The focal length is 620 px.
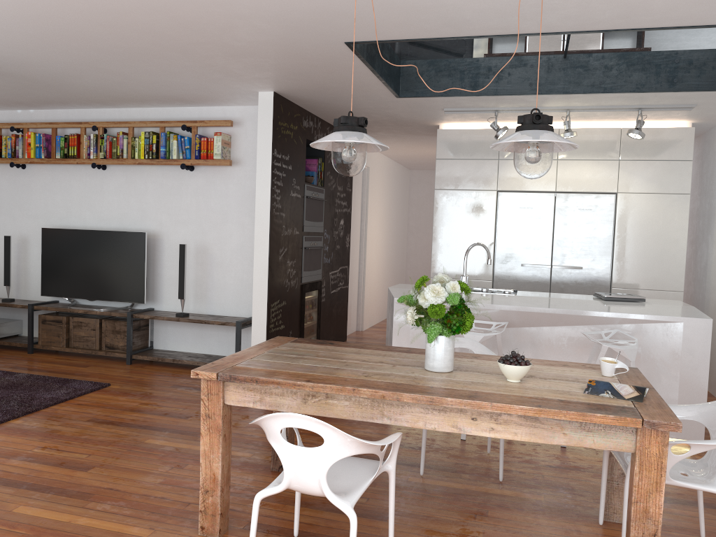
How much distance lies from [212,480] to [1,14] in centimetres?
288

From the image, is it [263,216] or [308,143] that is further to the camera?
[308,143]

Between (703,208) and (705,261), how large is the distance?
1.85 feet

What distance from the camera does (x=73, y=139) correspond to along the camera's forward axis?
623 cm

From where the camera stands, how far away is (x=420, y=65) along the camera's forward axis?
17.0 ft

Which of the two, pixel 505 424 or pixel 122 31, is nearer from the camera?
pixel 505 424

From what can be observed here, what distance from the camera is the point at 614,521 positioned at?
9.79 feet

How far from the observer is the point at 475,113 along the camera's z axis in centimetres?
565

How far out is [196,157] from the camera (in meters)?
5.87

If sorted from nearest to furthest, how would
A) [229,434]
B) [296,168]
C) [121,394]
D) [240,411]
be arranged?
[229,434], [240,411], [121,394], [296,168]

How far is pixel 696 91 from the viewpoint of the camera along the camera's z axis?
469 centimetres

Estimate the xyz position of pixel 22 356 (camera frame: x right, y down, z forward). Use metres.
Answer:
(-3.30, 0.87, 6.09)

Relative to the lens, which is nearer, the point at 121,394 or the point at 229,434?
the point at 229,434

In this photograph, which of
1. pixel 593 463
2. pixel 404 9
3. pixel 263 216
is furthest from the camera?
pixel 263 216

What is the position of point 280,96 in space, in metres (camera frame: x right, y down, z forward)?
(-0.67, -1.48, 5.36)

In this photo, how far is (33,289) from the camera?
6.65 meters

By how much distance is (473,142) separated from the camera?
629 cm

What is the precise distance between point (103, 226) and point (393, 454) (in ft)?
16.0

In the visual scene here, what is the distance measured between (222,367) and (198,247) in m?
3.58

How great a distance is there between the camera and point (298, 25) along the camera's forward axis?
3.52m

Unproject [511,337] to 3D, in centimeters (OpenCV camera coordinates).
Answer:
(111, 50, 449)

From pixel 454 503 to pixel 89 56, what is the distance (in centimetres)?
378

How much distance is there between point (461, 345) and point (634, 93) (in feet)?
8.36
